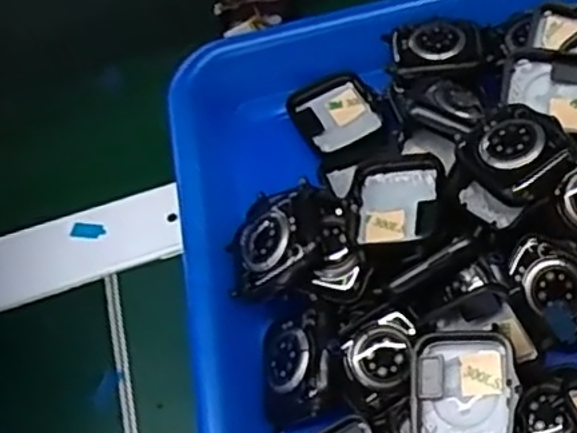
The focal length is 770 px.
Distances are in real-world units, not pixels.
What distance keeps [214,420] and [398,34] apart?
0.188 m

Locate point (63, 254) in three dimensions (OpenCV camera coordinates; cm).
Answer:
(-9.6, 1.9, 38.9)

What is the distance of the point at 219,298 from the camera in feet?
1.024

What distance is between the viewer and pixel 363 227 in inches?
11.79

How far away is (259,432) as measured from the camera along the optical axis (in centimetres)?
29.0

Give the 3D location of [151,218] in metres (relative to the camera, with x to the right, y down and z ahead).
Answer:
(-0.060, 0.002, 0.402)

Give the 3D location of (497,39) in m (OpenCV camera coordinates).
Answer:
(0.096, -0.081, 0.348)

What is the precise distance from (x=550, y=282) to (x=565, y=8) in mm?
133

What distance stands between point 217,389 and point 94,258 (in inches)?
4.70

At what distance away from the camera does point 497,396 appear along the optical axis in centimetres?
25.8

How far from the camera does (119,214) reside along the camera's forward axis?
0.401m

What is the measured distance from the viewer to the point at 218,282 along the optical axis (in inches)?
12.45

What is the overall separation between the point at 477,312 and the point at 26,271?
0.216 meters

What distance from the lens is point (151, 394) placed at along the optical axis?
0.350 metres

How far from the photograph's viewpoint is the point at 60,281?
380mm

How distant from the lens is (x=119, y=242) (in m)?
0.390
